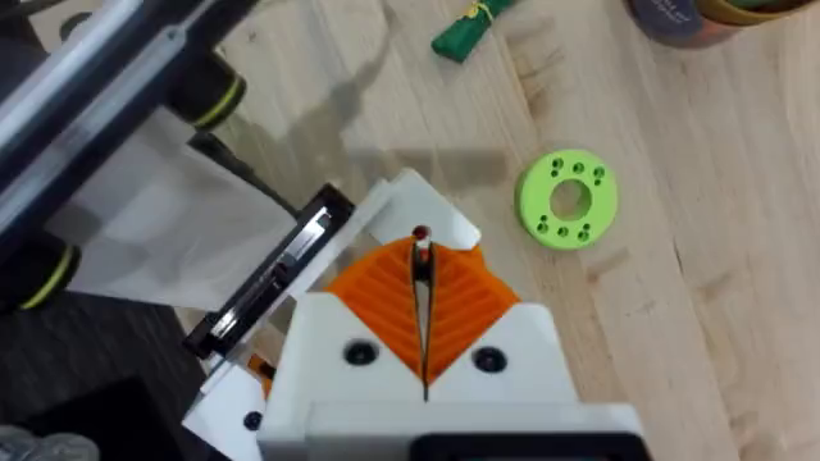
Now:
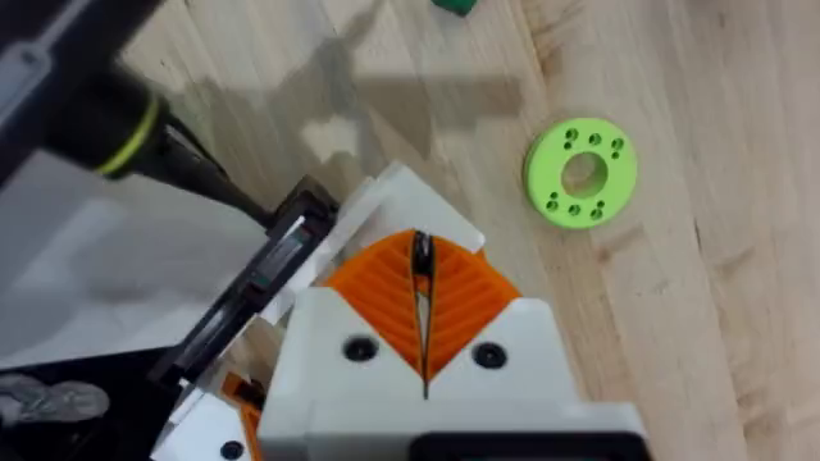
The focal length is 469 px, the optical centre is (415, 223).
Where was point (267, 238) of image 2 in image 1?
[295, 223]
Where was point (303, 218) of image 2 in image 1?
[325, 208]
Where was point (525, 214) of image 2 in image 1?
[518, 236]
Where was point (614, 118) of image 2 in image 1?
[595, 150]
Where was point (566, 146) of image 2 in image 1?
[553, 174]
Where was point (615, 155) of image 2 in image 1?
[597, 182]
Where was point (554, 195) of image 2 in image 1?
[544, 218]
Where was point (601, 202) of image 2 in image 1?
[587, 225]
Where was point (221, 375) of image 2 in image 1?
[247, 354]
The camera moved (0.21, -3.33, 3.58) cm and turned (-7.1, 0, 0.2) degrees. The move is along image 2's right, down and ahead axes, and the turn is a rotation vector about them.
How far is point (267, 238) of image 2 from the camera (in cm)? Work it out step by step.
Match in image 1: (295, 223)
Lens distortion: small
Without the rotation = (295, 223) rotated by (7.1, 0, -0.2) degrees = (294, 165)
Parallax in y = 165 − 238 = -73 px
Pixels from centre = 165 − 223 = -58 px
Depth = (focal length × move down − pixels from centre × move ahead) / parallax = (469 × (-3.33) − (-58) × 3.58) / (-73) = (-1561.77 − (-207.64)) / (-73) = -1354.13 / (-73) = 18.5 cm
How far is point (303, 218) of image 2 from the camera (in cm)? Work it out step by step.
Match in image 1: (325, 208)
Lens distortion: small
Without the rotation = (325, 208) rotated by (7.1, 0, -0.2) degrees = (324, 150)
Parallax in y = 150 − 218 = -68 px
Pixels from centre = 150 − 223 = -73 px
Depth = (focal length × move down − pixels from centre × move ahead) / parallax = (469 × (-3.33) − (-73) × 3.58) / (-68) = (-1561.77 − (-261.34)) / (-68) = -1300.43 / (-68) = 19.1 cm
